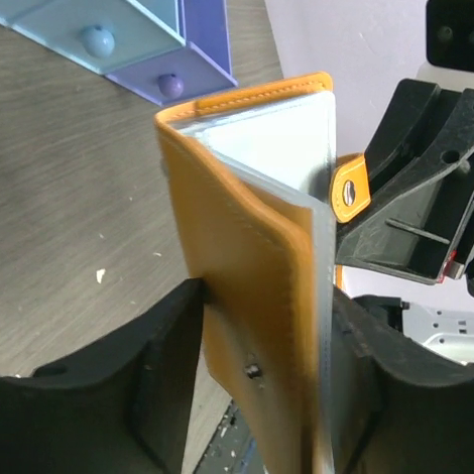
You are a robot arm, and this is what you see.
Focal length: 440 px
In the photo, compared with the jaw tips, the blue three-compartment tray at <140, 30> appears higher.
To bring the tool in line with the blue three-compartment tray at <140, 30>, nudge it left.
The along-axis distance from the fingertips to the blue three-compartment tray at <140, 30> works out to 18.9 centimetres.
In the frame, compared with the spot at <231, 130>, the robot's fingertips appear lower.
